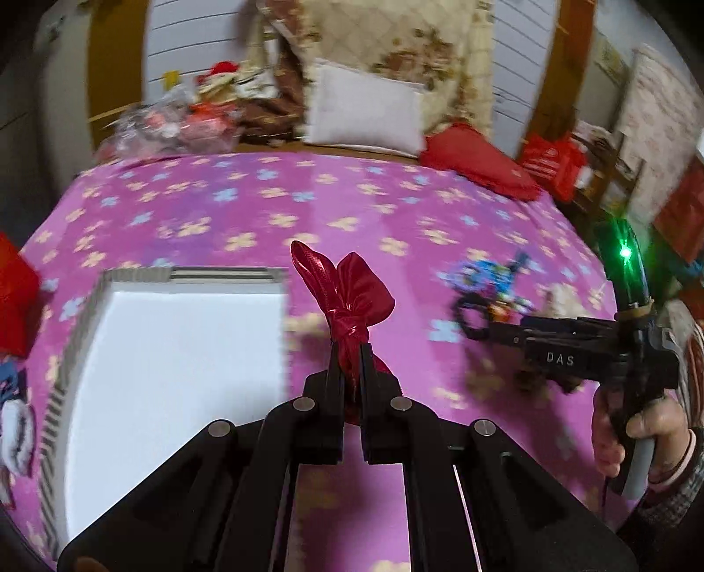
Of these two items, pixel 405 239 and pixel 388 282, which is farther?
pixel 405 239

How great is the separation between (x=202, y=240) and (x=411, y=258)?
0.29m

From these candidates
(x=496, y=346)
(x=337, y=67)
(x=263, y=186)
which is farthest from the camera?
(x=337, y=67)

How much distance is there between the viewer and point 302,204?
1.379 ft

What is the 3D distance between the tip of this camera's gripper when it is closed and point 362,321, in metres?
0.02

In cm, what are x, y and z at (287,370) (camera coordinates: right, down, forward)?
(-5.3, 7.1, 22.6)

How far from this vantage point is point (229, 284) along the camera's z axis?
25.8cm

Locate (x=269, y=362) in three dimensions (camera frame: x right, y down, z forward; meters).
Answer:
(-0.069, 0.065, 0.226)

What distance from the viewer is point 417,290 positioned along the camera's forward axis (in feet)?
1.05

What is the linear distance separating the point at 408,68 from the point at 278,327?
1059mm

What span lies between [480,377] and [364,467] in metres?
0.15

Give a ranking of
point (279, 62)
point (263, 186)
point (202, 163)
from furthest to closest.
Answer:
1. point (279, 62)
2. point (202, 163)
3. point (263, 186)

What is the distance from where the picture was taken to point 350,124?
0.75 m

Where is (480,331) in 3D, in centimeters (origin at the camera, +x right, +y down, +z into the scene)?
(15.1, 5.0, 28.3)

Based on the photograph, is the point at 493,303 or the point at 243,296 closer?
the point at 243,296

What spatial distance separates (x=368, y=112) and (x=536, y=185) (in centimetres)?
60.9

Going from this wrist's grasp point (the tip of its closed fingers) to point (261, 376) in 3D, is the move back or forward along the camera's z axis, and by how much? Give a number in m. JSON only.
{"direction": "forward", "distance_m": 0.085}

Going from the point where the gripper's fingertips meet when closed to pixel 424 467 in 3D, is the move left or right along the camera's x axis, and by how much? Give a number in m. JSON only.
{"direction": "right", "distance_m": 0.019}

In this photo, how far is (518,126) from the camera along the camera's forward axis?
1.02 m

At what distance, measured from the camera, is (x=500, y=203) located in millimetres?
605

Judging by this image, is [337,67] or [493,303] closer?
[493,303]

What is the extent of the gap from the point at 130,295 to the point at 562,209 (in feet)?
5.07

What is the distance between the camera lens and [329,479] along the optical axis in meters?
0.17

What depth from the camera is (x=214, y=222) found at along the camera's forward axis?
0.36 meters

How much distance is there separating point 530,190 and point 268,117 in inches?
32.80

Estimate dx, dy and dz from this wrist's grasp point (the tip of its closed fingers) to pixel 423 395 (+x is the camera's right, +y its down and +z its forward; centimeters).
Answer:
(6.9, 6.3, 9.6)

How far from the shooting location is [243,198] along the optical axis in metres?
0.41
